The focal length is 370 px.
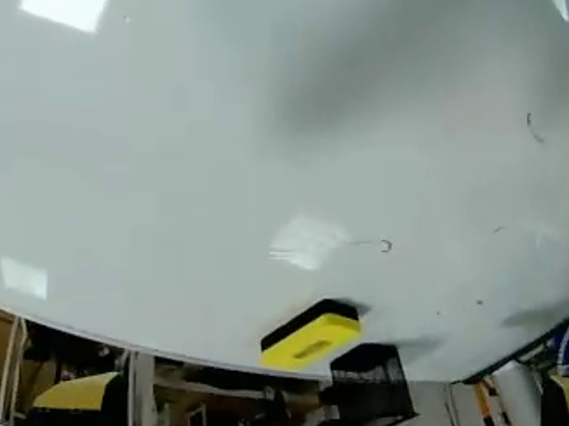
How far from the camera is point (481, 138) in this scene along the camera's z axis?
21.3 centimetres

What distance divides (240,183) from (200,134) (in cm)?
4.3

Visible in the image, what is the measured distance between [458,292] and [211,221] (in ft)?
0.90

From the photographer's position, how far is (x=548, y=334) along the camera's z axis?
22.14 inches

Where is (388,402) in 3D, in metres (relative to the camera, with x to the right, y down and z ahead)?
(0.117, 0.222, 0.375)

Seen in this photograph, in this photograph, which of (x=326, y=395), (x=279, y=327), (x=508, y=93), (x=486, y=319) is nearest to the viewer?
(x=508, y=93)

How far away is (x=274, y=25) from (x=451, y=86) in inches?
4.15

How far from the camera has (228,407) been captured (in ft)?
10.49

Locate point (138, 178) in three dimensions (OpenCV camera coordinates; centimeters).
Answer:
(-9.1, -2.2, 21.5)

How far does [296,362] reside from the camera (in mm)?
371

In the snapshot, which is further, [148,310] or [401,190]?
[148,310]

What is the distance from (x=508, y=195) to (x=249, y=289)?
0.23m

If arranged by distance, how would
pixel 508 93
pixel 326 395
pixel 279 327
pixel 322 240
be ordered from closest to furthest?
pixel 508 93 → pixel 322 240 → pixel 279 327 → pixel 326 395

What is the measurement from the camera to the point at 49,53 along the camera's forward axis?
5.90 inches

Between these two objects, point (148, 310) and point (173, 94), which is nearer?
point (173, 94)

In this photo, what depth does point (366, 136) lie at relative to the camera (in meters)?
0.21

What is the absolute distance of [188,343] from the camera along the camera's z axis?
379 mm

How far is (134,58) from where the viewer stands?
16.2 centimetres

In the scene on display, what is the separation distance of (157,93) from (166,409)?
147.71 inches

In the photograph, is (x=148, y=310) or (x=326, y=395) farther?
(x=326, y=395)

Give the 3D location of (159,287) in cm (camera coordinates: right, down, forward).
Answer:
(-10.8, 6.2, 29.7)

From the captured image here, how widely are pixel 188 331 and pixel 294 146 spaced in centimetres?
24.0

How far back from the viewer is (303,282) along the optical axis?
1.017ft
